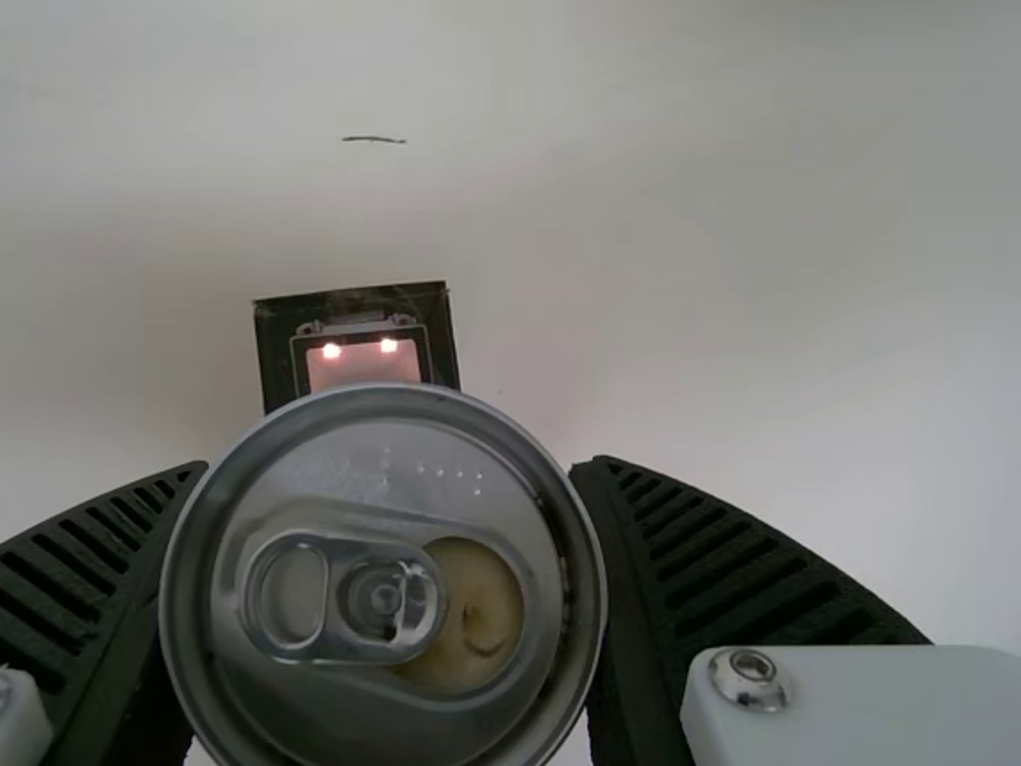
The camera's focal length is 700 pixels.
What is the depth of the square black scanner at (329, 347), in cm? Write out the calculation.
Actual size ~ 7.0 cm
Edge pixels: (258, 357), (452, 331)
Size in pixels = sqrt((452 - 258)**2 + (357 - 331)**2) = 196 px
Distance = focal length * actual size / size in pixels = 700 * 7.0 / 196 = 25.0 cm
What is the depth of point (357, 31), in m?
0.259
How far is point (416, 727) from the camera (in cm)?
8.9
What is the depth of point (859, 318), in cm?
27.1
